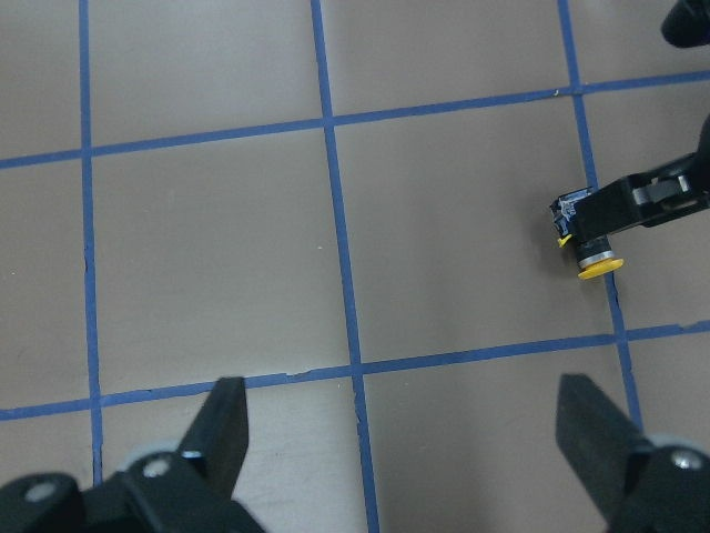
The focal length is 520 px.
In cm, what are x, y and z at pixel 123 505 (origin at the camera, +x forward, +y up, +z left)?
(9.1, -4.3, 4.2)

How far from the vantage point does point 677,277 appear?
42.5 centimetres

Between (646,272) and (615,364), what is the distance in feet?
0.274

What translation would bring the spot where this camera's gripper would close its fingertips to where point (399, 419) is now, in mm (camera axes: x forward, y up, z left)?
(242, -81, -16)

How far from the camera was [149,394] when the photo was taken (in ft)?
1.372

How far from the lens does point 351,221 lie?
45.8 centimetres

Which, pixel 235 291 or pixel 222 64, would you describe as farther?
pixel 222 64

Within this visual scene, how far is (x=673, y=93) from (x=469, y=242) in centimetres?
24.5

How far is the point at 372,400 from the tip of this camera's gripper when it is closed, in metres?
0.257

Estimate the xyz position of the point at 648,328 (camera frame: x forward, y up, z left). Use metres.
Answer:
(0.413, -0.051, -0.227)

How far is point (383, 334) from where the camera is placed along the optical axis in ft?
1.388

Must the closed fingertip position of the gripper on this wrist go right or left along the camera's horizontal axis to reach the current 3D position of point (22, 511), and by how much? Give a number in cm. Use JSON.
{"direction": "left", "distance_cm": 7.0}

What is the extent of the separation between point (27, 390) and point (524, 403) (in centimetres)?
40.1

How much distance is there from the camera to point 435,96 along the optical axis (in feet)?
1.598

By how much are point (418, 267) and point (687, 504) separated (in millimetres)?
357

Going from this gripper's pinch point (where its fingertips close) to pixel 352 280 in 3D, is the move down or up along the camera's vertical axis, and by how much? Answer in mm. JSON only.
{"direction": "up", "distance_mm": 25}

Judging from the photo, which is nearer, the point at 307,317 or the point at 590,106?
the point at 307,317

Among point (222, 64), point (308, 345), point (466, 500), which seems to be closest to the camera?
point (466, 500)

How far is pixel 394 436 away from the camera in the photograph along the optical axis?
1.301 ft

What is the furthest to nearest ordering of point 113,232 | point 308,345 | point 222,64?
point 222,64 → point 113,232 → point 308,345

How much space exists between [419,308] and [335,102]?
21.1cm

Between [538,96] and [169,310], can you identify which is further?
[538,96]

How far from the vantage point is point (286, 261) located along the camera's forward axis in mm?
449

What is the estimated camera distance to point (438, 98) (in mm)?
486

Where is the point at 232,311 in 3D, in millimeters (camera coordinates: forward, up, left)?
(437, -39, 111)

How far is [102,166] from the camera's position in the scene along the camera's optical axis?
0.488 meters

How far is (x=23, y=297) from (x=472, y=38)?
1.554ft
